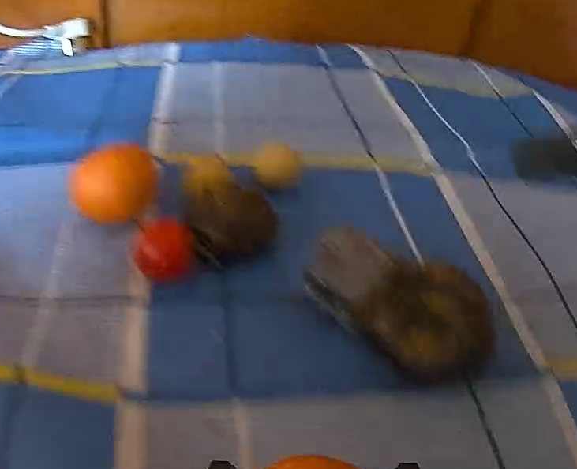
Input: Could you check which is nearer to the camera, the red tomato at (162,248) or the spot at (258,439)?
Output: The spot at (258,439)
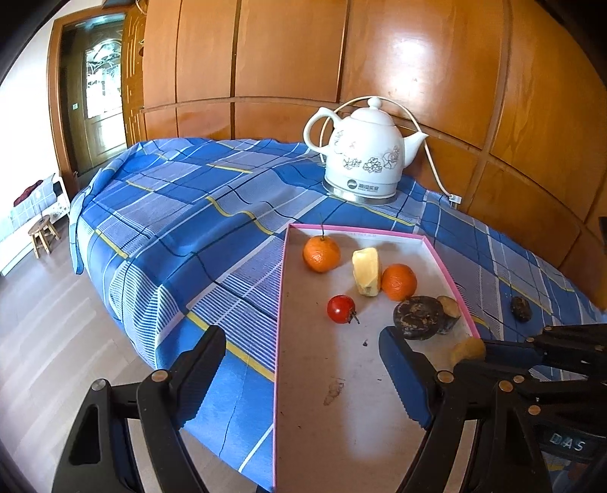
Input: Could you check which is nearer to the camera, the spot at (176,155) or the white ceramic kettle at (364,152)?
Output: The white ceramic kettle at (364,152)
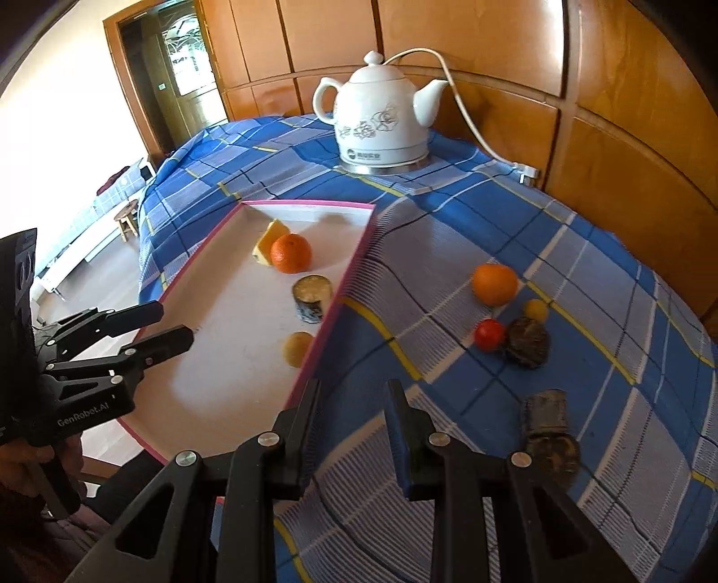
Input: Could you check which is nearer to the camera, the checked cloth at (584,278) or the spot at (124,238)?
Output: The checked cloth at (584,278)
